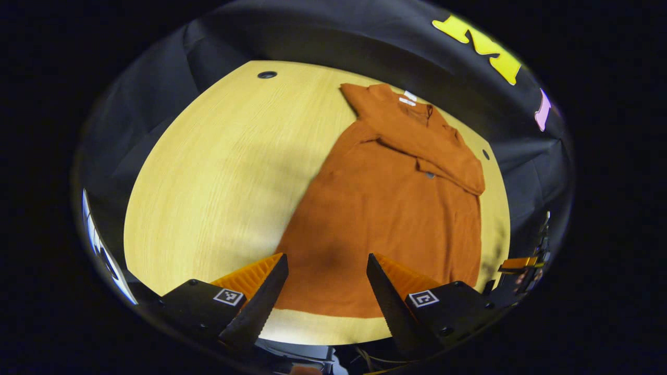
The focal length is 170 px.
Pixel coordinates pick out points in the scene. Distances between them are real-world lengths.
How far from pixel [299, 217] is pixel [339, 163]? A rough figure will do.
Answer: 4 in.
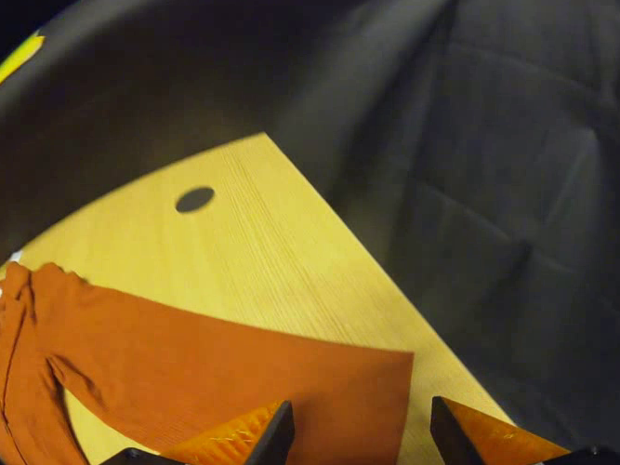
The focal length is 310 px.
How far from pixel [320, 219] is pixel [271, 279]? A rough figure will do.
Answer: 4 in.
